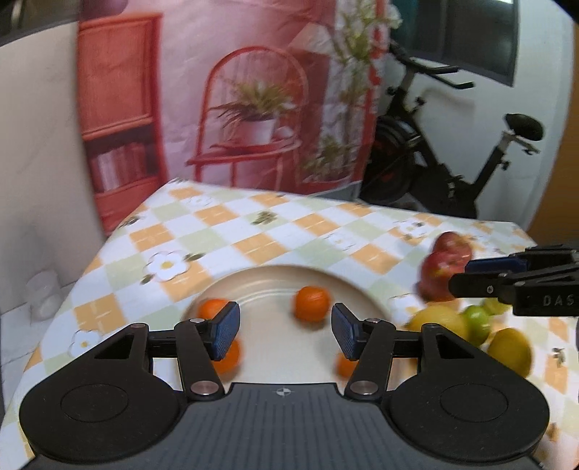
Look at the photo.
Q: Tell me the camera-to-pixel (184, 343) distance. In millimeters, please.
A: 83
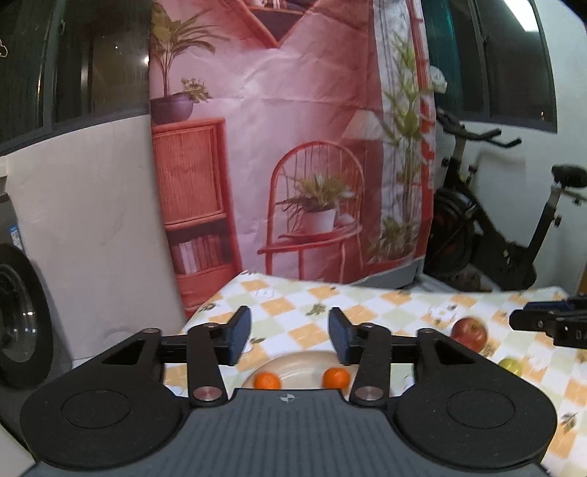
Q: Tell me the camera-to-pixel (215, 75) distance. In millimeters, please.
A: 658
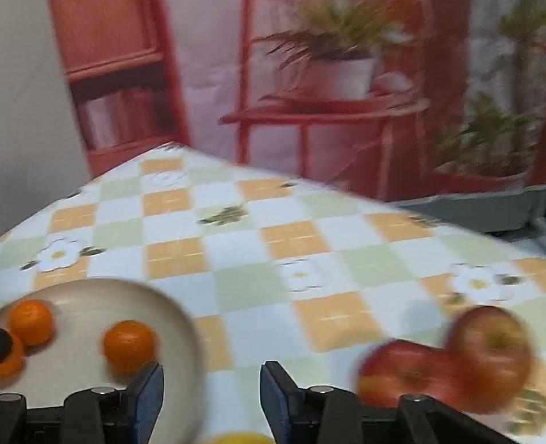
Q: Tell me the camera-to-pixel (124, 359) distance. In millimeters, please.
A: 245
